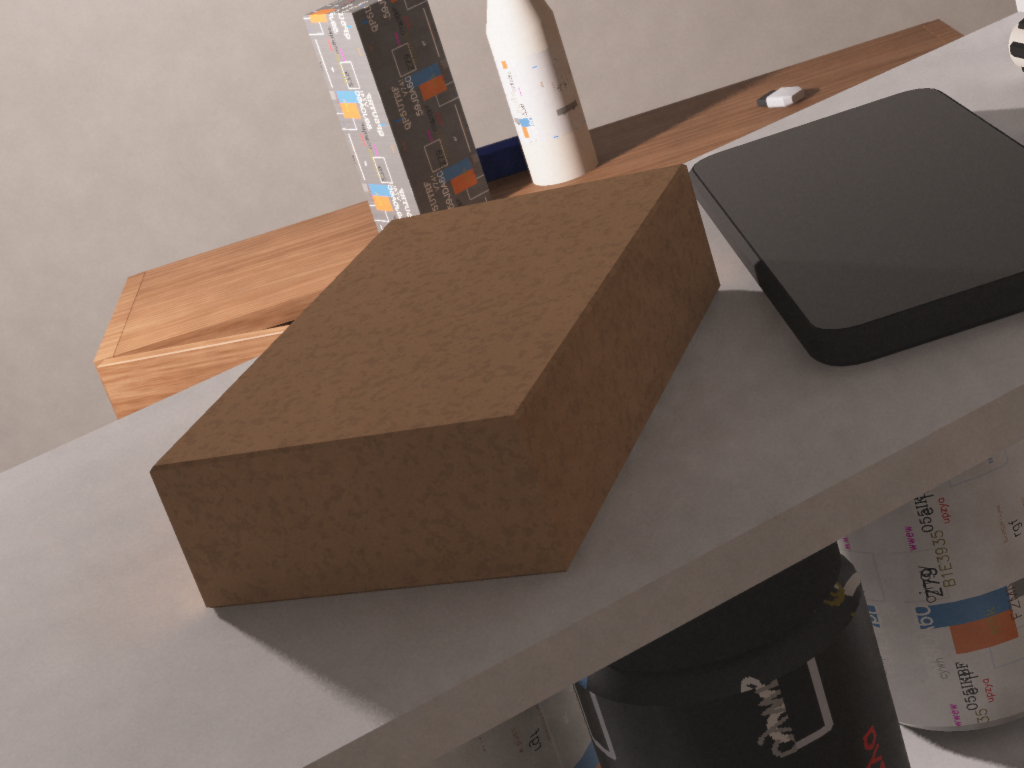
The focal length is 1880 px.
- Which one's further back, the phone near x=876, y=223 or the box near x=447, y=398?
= phone
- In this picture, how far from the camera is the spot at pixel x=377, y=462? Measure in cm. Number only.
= 34.0
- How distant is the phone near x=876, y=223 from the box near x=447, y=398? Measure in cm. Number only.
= 13.3
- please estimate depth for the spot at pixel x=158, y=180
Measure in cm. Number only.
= 280.7
